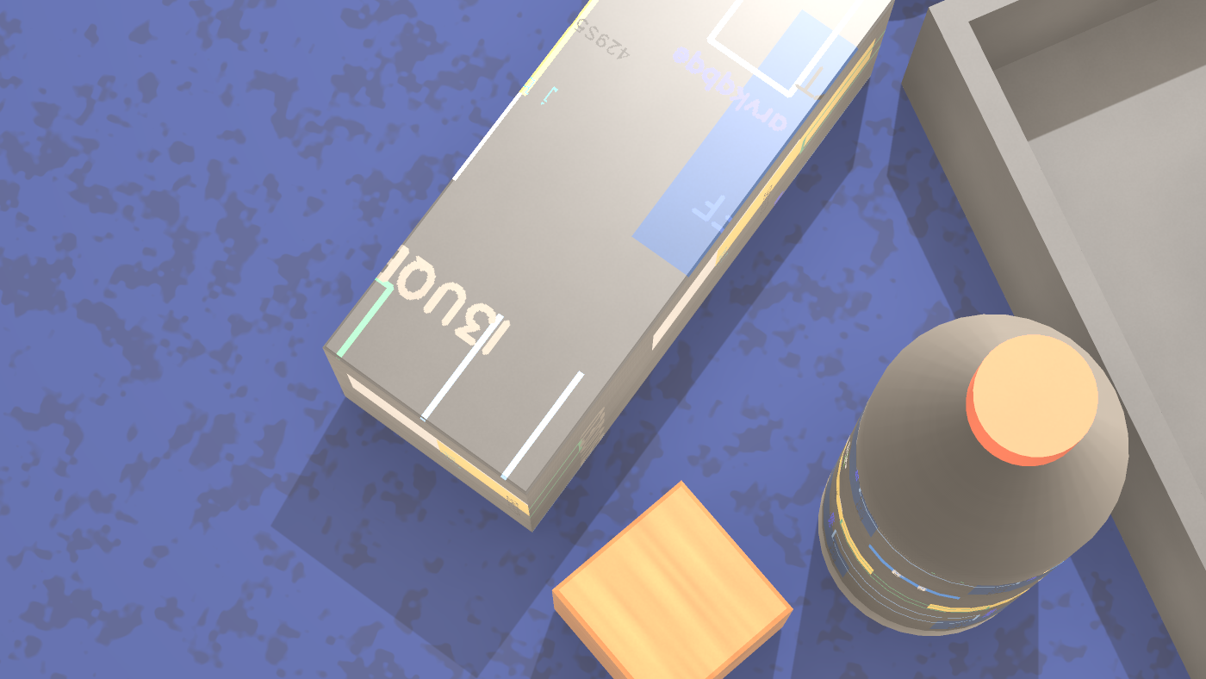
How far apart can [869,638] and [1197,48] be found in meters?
0.22

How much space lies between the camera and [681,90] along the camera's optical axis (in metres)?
0.81

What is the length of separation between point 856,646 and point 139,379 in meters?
0.24

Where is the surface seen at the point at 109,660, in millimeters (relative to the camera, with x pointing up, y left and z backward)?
(-101, 155, -847)

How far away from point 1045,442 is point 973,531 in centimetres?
5.3

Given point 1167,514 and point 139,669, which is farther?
point 139,669

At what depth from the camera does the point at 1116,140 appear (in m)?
0.88

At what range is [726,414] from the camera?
86.4 cm

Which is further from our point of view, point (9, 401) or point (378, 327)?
point (9, 401)

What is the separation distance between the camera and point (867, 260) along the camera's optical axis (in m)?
0.88

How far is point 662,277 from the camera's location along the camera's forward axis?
796 mm

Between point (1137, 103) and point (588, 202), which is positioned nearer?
point (588, 202)

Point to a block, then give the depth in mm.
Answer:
(671, 597), 800 mm

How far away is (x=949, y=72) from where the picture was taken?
0.82 m

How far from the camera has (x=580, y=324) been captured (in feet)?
2.60

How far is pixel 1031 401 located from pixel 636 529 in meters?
0.19

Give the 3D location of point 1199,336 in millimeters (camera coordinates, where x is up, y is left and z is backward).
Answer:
(1, -191, -867)

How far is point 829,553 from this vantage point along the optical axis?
2.748 feet
